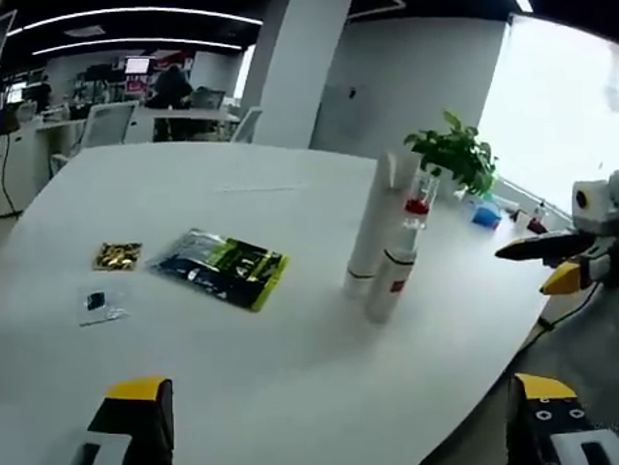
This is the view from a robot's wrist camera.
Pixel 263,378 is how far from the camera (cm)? Around 20.6 cm.
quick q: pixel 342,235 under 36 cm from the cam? No.
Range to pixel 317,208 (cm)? Roughly 59.4 cm.
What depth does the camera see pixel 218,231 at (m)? I'd say 0.414 m.
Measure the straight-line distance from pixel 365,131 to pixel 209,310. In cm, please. It comes to 334.6 cm.
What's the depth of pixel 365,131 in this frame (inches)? Roughly 127.2 in.
